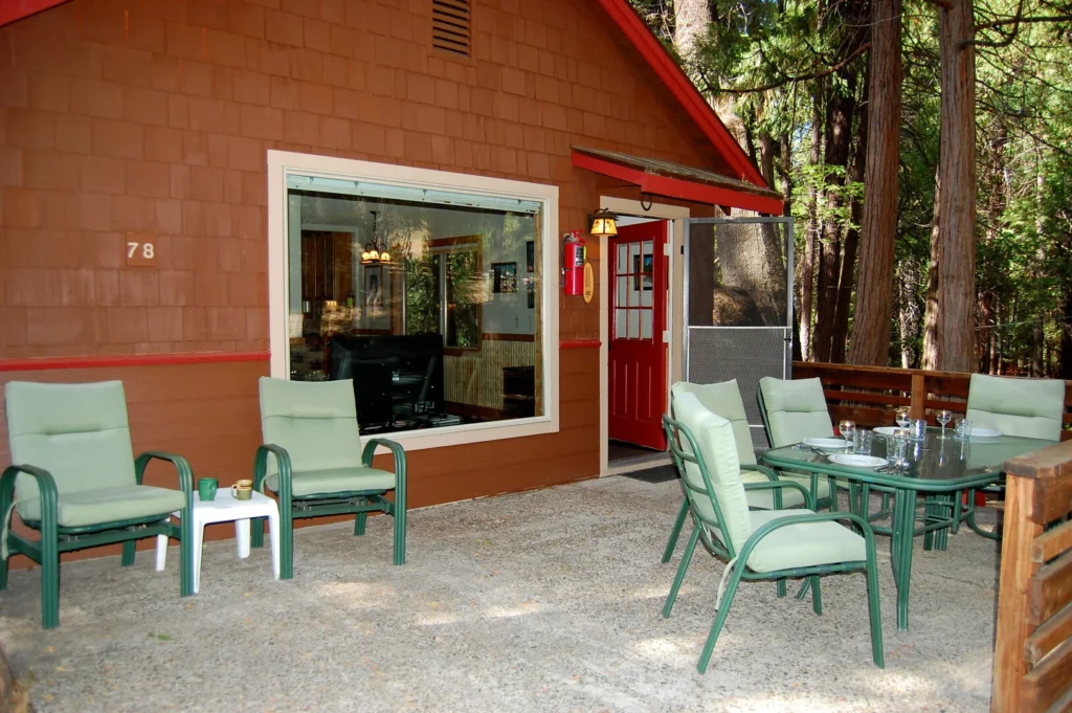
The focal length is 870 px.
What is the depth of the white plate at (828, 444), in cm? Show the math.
Opposite edges: (803, 443), (848, 443)
Real size ≈ 21.0 cm
Size in the image = 848 - 803 = 45 px
Depth = focal length × real size / size in the image = 870 × 21.0 / 45 = 406.0 cm
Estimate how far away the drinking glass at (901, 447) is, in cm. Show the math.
Opposite edges: (901, 428), (901, 466)
Real size ≈ 17.5 cm
Size in the image = 466 - 428 = 38 px
Depth = focal length × real size / size in the image = 870 × 17.5 / 38 = 400.7 cm
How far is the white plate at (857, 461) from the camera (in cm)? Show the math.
Opposite edges: (827, 457), (888, 464)
Real size ≈ 25.9 cm
Size in the image = √((888 - 827)² + (464 - 457)²) = 61 px
Depth = focal length × real size / size in the image = 870 × 25.9 / 61 = 369.4 cm
